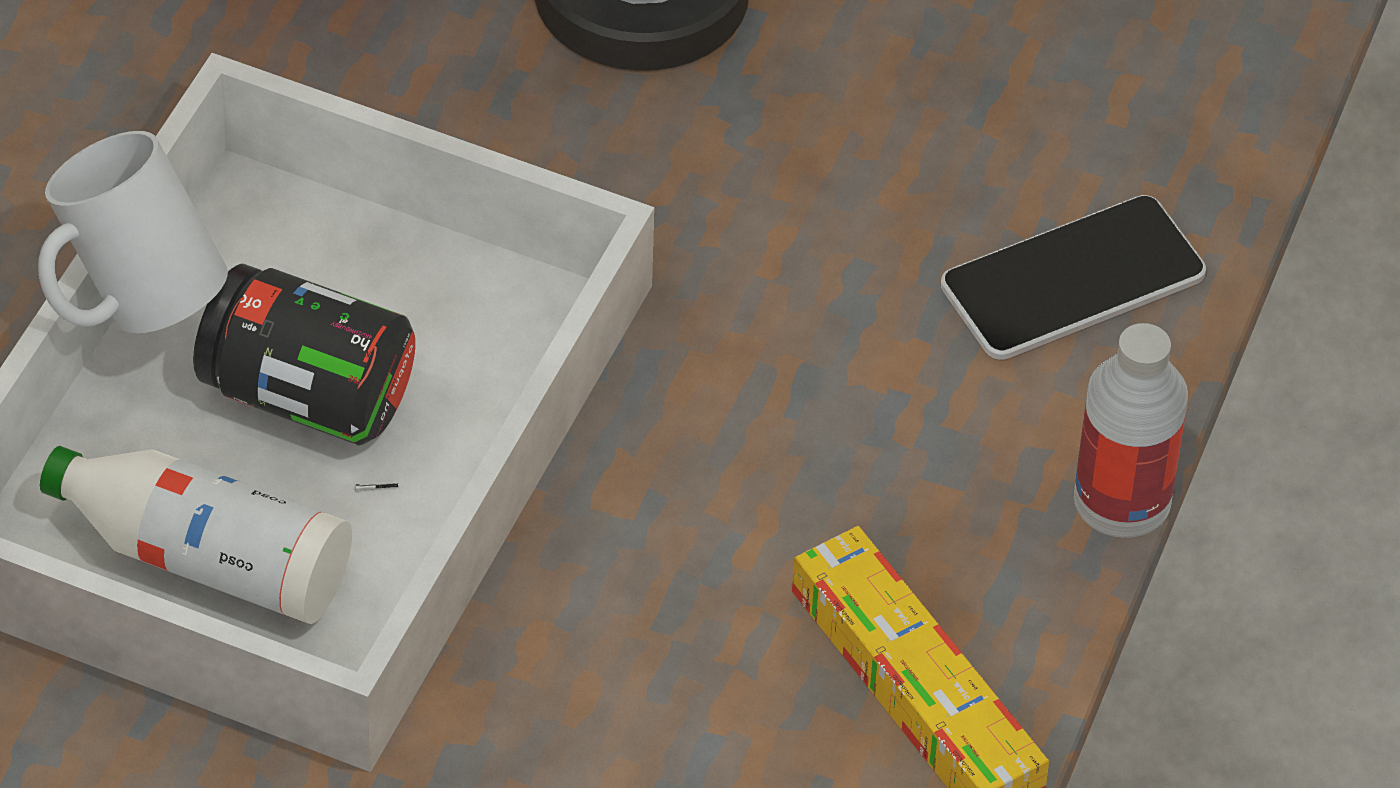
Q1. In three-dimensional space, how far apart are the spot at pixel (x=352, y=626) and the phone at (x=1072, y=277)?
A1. 0.51 metres

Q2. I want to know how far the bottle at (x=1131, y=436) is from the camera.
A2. 3.14 metres

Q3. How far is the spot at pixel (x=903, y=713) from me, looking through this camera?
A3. 3.11 metres

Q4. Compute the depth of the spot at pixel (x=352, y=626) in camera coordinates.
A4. 3.15 metres

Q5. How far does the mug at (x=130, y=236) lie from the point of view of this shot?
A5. 3.16 metres

